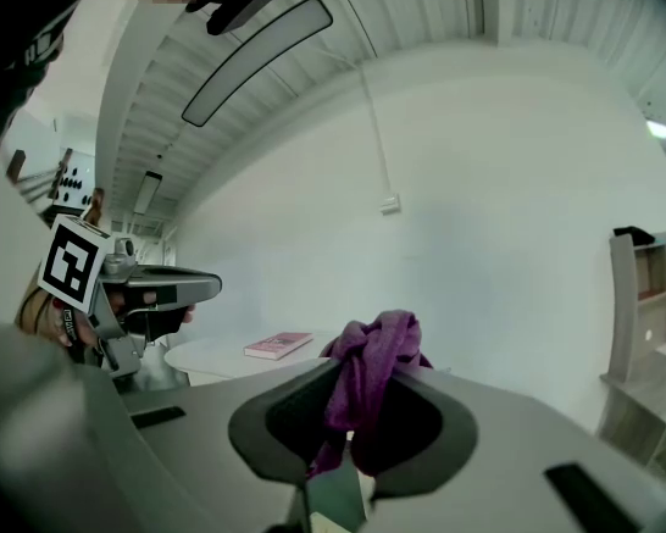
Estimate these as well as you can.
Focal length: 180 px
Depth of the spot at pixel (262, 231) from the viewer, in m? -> 1.185 meters
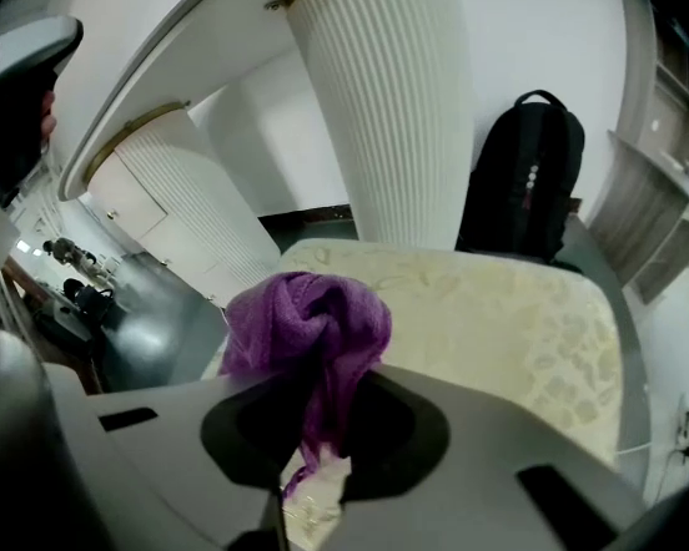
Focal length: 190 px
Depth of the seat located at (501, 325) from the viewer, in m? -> 0.095 meters
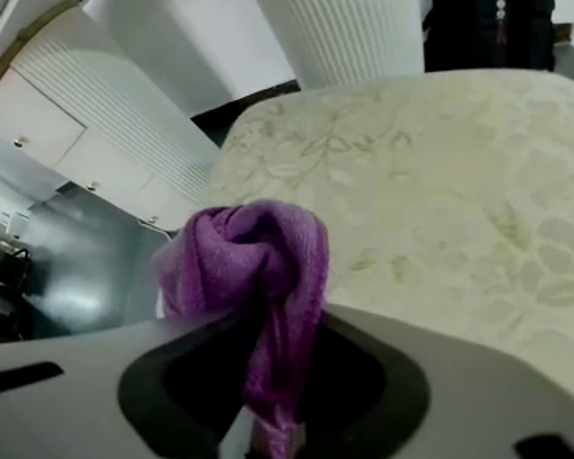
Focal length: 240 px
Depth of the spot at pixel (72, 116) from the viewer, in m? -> 0.366 meters
